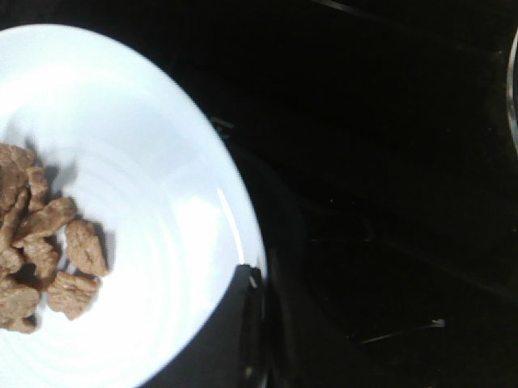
The camera's distance to the meat at <70, 291> comes out to 5.5 inches.
The straight-line distance between the meat at <70, 291> and the plate at <146, 170> is 2.0 inches.
The estimated width of the meat at <70, 291> is 0.6 inches.
The range from the camera to the plate at <146, 170> is 5.2 inches.
